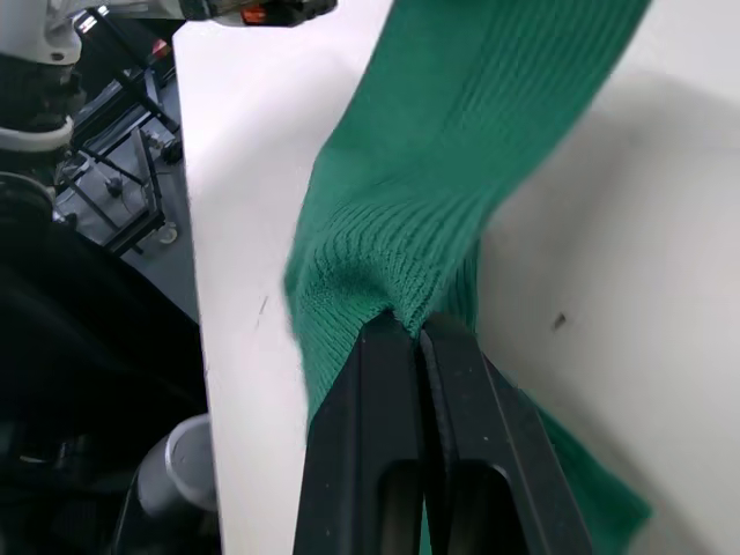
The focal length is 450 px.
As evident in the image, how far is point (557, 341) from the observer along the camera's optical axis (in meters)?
0.163

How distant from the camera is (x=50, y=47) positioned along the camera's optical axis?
237 mm

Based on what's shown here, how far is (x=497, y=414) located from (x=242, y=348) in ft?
0.646

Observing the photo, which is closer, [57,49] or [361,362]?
[361,362]

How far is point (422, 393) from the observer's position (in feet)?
0.234

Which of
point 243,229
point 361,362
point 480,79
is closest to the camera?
point 361,362

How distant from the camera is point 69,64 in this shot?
246mm

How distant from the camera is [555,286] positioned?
17.2 cm

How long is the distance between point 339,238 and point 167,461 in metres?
0.326

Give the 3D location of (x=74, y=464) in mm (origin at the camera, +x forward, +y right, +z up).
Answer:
(480, -317, -203)

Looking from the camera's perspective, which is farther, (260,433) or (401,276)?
(260,433)

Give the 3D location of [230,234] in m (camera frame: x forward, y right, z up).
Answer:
(0.294, -0.090, 0.026)

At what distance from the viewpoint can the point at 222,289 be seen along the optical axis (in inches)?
10.61

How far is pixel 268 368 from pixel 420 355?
6.42 inches

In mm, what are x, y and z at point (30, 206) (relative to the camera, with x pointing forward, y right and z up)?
(277, -210, 42)

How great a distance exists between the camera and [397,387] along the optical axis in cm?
6.4

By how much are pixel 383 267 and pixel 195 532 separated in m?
0.346

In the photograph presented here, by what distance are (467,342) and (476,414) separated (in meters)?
0.014

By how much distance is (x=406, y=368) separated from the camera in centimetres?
6.7

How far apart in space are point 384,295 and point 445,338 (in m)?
0.021

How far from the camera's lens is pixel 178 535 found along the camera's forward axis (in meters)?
0.338

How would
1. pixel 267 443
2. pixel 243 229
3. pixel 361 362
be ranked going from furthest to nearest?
pixel 243 229
pixel 267 443
pixel 361 362
